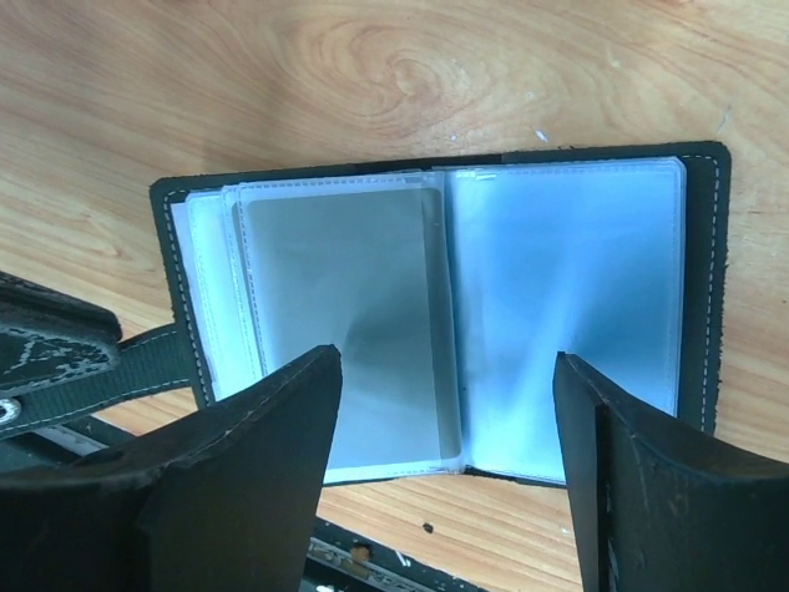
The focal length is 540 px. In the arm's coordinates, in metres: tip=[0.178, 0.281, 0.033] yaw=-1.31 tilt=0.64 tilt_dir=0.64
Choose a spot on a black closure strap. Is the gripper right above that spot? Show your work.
Black closure strap: at (150, 373)
Where the gripper would land: (452, 350)
Offset right in the picture: about -0.087 m
Offset up in the picture: about -0.006 m
Picture right, in the arm's axes = (cos(yaw), sin(yaw)) = (cos(-1.31), sin(-1.31)) = (0.258, -0.966)
Picture up, in the arm's axes = (-sin(yaw), cos(yaw)) = (0.966, 0.258)
Move = offset right * picture right + offset up * picture up = -0.087 * (0.258, -0.966) + (-0.006) * (0.966, 0.258) = (-0.028, 0.082) m
Target = tip + move = (0.178, 0.281) + (-0.028, 0.082) = (0.150, 0.363) m
Distance to move = sqrt((-0.028)^2 + 0.082^2) = 0.087 m
Lined up (within 0.02 m)? 0.087 >= 0.02, so no
